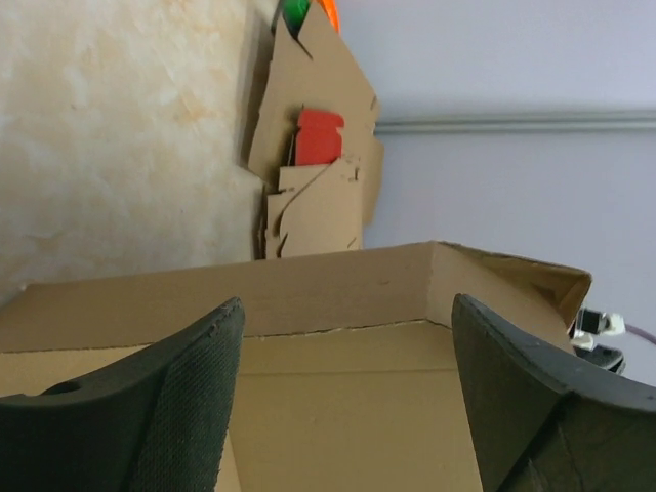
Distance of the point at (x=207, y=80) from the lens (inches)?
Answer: Roughly 17.1 in.
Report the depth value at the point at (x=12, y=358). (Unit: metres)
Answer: Its depth is about 0.235 m.
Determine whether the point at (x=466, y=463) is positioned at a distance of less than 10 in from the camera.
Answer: Yes
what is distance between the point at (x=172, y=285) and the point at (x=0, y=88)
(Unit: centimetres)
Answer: Around 16.1 cm.
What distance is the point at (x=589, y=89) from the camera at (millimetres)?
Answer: The camera is 766 mm from the point at (x=589, y=89).
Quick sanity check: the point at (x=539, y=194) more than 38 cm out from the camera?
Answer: Yes
